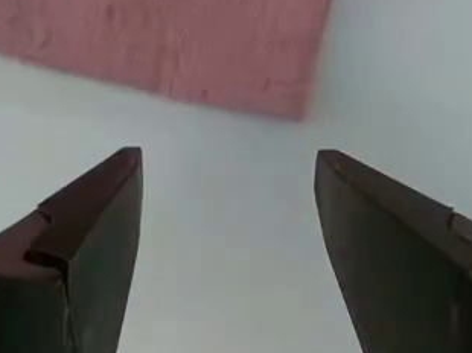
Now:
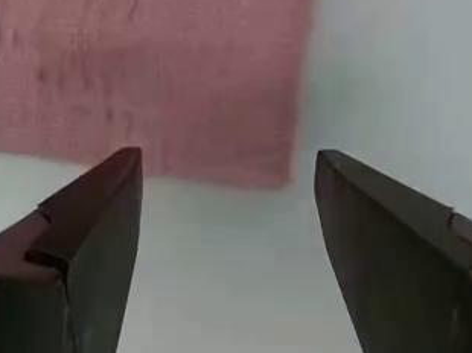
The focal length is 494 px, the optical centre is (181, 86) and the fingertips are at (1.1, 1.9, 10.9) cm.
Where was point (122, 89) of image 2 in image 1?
[175, 25]
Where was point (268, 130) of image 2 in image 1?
[293, 66]
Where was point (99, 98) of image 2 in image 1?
[155, 32]
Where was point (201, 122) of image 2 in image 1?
[235, 58]
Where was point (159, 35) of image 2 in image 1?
out of view
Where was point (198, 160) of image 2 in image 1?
[232, 89]
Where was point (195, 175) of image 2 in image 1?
[227, 103]
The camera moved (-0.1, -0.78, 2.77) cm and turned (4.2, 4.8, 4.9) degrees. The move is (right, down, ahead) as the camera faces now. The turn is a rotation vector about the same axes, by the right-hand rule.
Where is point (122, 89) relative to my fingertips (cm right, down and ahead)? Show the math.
Match in image 1: (175, 25)
Lens distortion: small
Without the rotation = (175, 25) rotated by (-4.2, -4.8, -4.9) degrees = (130, 64)
Disparity in y = 64 - 89 = -25 px
Pixels from centre = 64 - 86 = -22 px
Depth = (focal length * move down - pixels from centre * move ahead) / disparity = (494 * (-0.78) - (-22) * 2.77) / (-25) = (-385.32 - (-60.94)) / (-25) = -324.38 / (-25) = 13.0 cm
Right of the camera = (x - centre x) * depth / focal length = (122 - 181) * 13.0 / 494 = -1.6 cm
Down from the camera = (y - centre y) * depth / focal length = (89 - 86) * 13.0 / 494 = 0.1 cm
From the fingertips = (right, down, depth) - fingertips = (-1.6, 0.1, 13.0) - (1.1, 1.9, 10.9) = (-2.7, -1.8, 2.1) cm
Between the fingers? no
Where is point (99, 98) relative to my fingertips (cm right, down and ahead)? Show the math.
Match in image 1: (155, 32)
Lens distortion: small
Without the rotation = (155, 32) rotated by (-4.2, -4.8, -4.9) degrees = (110, 72)
Disparity in y = 72 - 98 = -26 px
Pixels from centre = 72 - 86 = -14 px
Depth = (focal length * move down - pixels from centre * move ahead) / disparity = (494 * (-0.78) - (-14) * 2.77) / (-26) = (-385.32 - (-38.78)) / (-26) = -346.54 / (-26) = 13.3 cm
Right of the camera = (x - centre x) * depth / focal length = (99 - 181) * 13.3 / 494 = -2.2 cm
Down from the camera = (y - centre y) * depth / focal length = (98 - 86) * 13.3 / 494 = 0.3 cm
From the fingertips = (right, down, depth) - fingertips = (-2.2, 0.3, 13.3) - (1.1, 1.9, 10.9) = (-3.3, -1.6, 2.4) cm
Between the fingers? no
